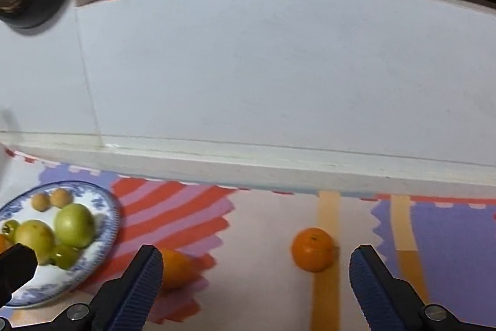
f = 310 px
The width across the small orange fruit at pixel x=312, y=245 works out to 41 millimetres.
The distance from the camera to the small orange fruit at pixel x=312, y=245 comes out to 270 millimetres.
